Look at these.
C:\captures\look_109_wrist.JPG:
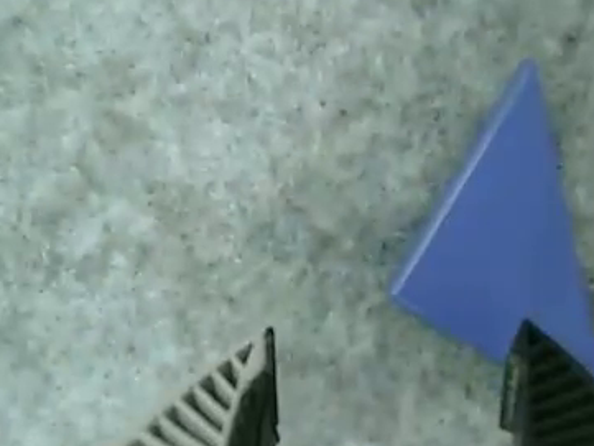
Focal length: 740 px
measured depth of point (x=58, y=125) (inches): 5
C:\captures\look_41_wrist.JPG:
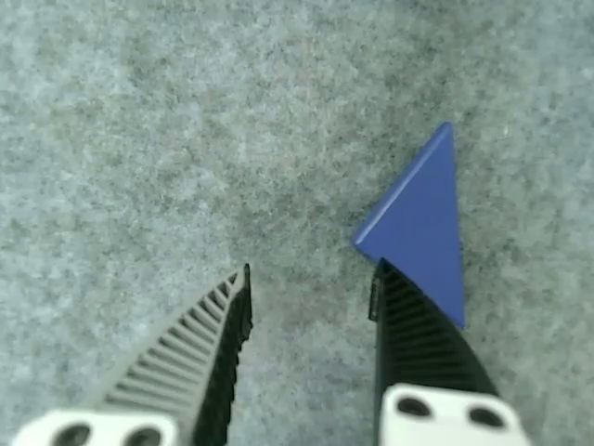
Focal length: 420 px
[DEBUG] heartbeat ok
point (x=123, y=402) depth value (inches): 3
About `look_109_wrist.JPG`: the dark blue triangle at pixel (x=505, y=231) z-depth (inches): 5
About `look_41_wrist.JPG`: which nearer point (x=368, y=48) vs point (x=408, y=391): point (x=408, y=391)
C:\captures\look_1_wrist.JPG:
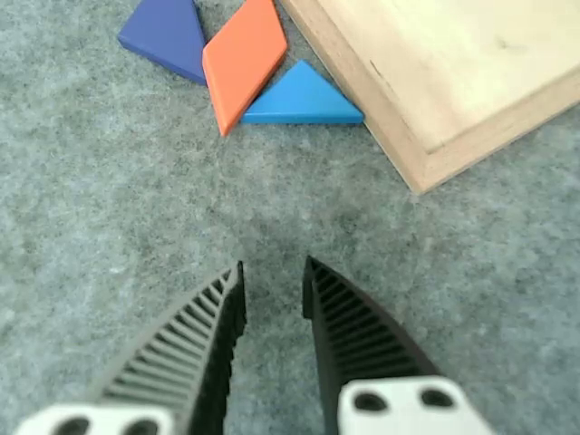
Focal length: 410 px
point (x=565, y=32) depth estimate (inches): 7
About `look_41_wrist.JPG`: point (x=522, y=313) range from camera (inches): 6
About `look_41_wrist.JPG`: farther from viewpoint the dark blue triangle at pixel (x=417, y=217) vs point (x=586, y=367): point (x=586, y=367)
